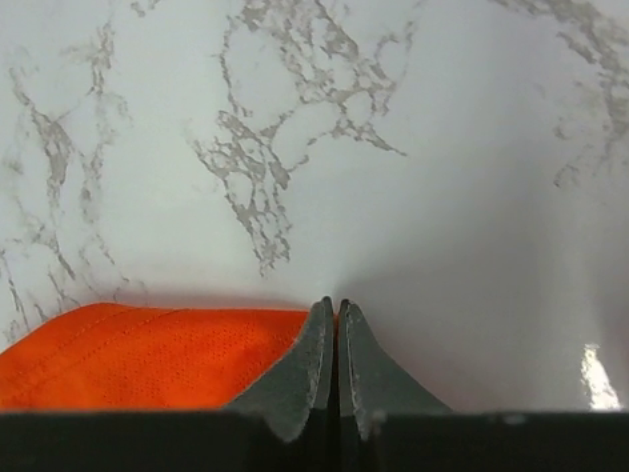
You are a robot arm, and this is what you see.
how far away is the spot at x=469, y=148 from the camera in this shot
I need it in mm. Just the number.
138
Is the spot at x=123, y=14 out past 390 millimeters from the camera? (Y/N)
N.
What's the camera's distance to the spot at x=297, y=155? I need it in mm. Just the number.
157
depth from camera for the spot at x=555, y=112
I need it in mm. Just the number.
130
